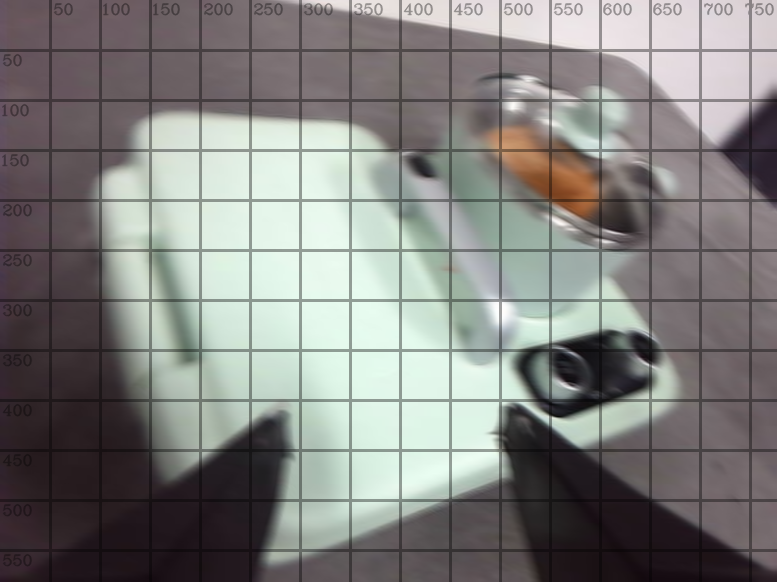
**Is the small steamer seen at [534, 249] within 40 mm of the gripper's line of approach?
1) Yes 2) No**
2)

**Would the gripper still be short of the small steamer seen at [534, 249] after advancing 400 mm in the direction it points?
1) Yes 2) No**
2)

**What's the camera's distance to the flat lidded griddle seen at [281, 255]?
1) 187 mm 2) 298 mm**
2)

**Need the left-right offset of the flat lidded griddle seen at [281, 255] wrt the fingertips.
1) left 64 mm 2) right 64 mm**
1)

